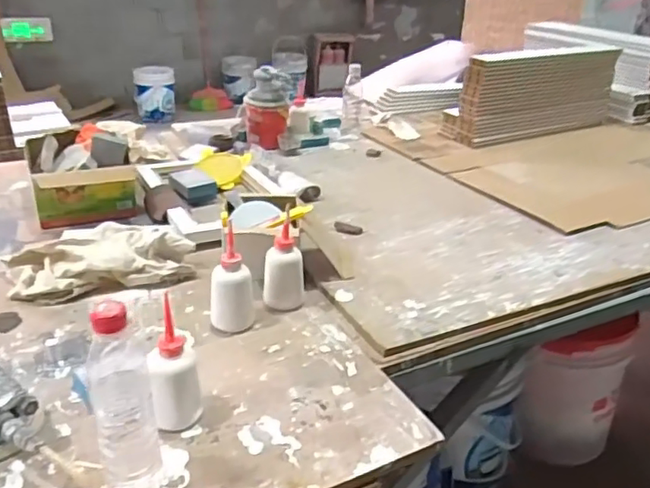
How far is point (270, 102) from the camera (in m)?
1.57
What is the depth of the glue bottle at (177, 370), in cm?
69.2
